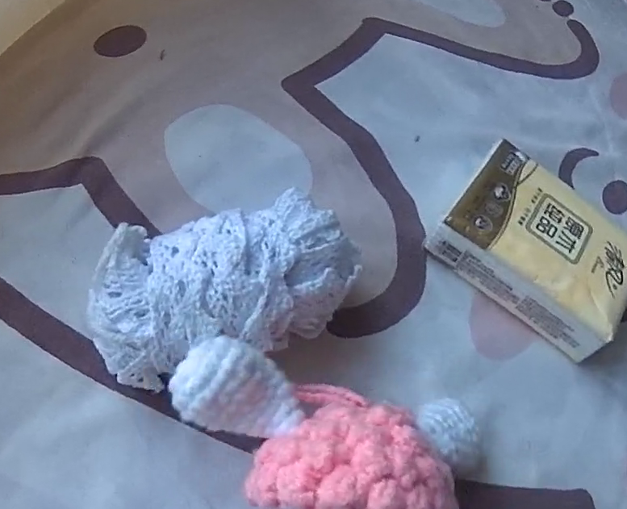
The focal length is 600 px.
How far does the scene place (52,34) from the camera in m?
0.268

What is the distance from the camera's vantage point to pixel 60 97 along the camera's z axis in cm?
24.4

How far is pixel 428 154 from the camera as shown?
0.247 meters

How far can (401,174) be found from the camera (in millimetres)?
239

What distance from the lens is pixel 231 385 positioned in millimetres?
150

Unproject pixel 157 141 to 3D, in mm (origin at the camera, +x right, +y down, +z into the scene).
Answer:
(-62, -47, 234)

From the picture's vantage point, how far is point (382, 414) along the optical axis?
14.8cm

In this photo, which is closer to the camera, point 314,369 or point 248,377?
point 248,377

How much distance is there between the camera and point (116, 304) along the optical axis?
0.163m

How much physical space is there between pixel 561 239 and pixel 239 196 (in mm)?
118

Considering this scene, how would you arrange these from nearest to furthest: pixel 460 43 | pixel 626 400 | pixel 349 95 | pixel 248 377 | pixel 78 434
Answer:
pixel 248 377 → pixel 78 434 → pixel 626 400 → pixel 349 95 → pixel 460 43

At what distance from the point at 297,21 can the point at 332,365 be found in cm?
17.4

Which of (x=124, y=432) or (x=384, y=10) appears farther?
(x=384, y=10)

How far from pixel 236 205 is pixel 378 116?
7.6cm

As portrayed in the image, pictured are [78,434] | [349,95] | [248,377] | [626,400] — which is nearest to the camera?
[248,377]

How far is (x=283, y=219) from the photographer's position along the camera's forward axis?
180mm

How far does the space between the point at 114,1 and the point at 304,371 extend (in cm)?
21.7

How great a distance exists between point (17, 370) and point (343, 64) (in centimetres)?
18.6

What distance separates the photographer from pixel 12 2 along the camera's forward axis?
0.245 m

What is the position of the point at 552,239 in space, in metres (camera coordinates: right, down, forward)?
(0.084, -0.008, 0.204)

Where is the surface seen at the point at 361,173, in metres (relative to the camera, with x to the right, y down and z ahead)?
(0.018, -0.032, 0.236)

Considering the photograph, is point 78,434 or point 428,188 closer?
point 78,434

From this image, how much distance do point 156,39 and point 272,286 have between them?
0.526 feet
